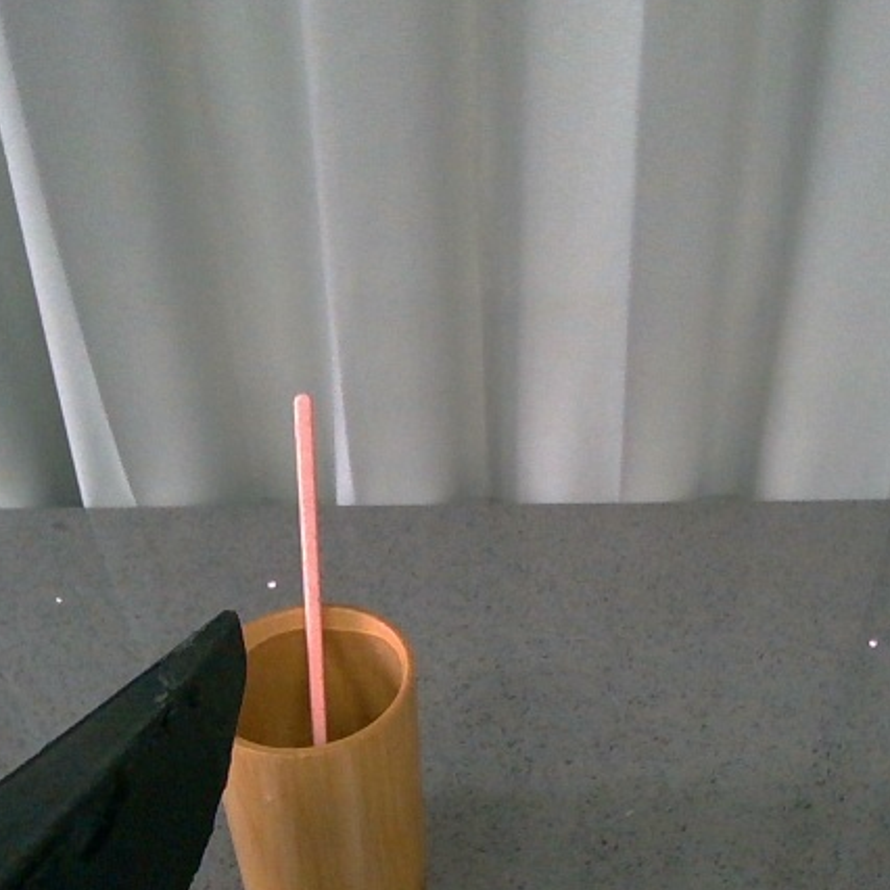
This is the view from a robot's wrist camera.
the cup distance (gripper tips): 9.5 inches
